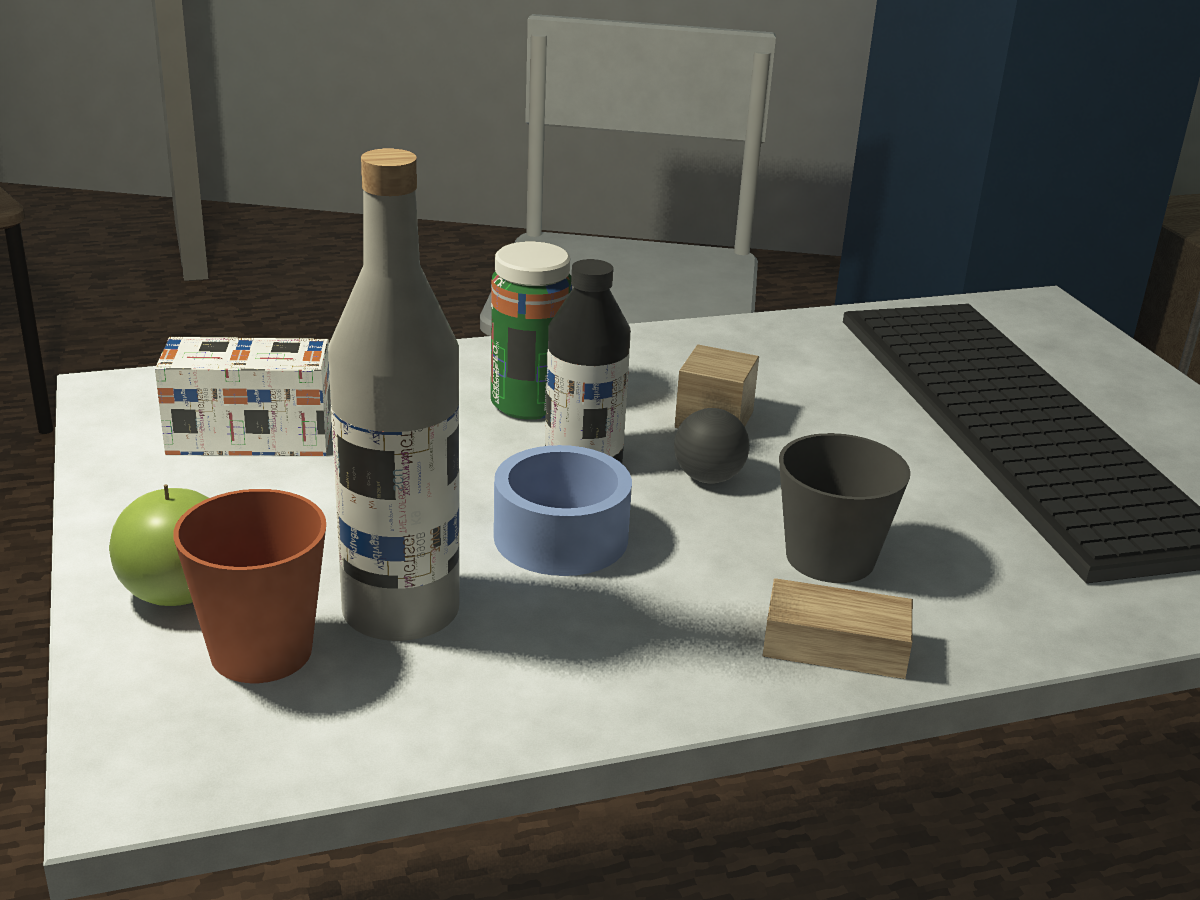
The bottle at pixel (588, 365) is how far from the camera?
=> 1036 millimeters
The keyboard at pixel (1037, 443) is how far from the camera?
=> 1130 millimeters
Point (180, 474) is how far from the camera?
=> 1061 millimeters
The cup at pixel (838, 522) is how far from the camera?
=> 943 millimeters
Point (1084, 47) is how far from the camera?
=> 2776 millimeters
